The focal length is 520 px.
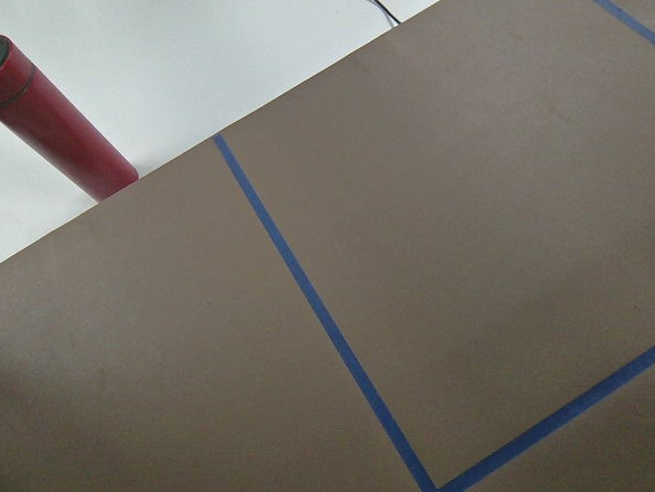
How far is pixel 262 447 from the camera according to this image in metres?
0.40

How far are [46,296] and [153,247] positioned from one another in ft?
0.37

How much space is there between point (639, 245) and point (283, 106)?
1.162 feet

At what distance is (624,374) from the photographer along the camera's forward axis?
37.0cm

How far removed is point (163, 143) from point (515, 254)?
487mm

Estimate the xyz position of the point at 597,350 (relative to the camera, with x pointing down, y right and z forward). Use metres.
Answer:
(0.077, 0.200, 0.380)

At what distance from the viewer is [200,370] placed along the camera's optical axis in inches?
17.26

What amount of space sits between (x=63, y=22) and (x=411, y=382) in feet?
2.70

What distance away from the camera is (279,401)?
413 millimetres

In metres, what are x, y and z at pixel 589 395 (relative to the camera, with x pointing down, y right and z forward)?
(0.107, 0.188, 0.369)

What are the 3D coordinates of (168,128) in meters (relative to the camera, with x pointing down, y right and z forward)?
(-0.160, -0.216, 0.712)

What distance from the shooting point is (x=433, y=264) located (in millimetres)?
436

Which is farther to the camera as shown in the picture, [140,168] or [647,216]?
[140,168]

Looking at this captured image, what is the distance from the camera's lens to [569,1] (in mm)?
526

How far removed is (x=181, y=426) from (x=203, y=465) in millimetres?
37

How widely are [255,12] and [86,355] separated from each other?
54.8 centimetres

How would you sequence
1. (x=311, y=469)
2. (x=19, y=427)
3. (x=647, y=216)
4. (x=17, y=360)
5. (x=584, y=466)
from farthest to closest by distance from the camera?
(x=17, y=360) → (x=19, y=427) → (x=647, y=216) → (x=311, y=469) → (x=584, y=466)

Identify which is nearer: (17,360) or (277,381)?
(277,381)

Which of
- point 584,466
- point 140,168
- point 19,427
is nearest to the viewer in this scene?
point 584,466

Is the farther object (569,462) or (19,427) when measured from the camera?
(19,427)

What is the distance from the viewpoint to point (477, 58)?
519mm

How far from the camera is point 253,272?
46.8cm

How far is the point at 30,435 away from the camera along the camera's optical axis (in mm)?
445
